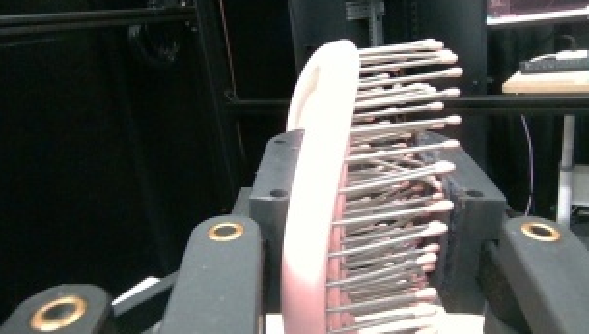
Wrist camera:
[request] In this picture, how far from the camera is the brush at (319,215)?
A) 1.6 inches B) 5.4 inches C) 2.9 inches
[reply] C
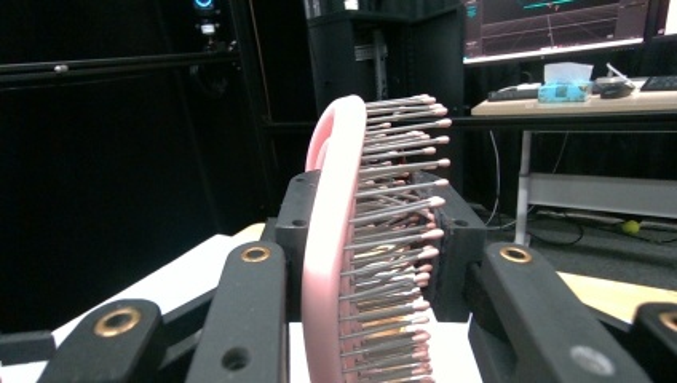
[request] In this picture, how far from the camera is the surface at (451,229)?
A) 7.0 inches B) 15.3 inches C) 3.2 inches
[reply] C
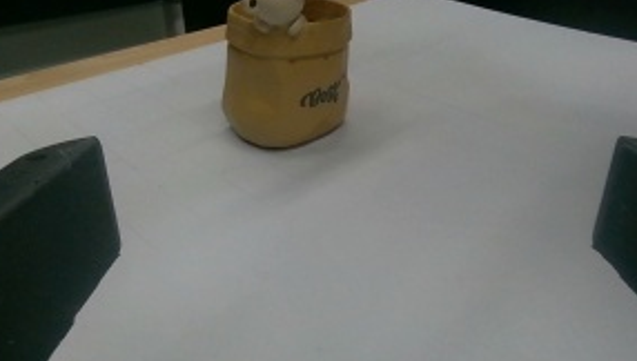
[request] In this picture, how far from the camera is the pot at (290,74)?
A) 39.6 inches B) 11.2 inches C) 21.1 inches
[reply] B
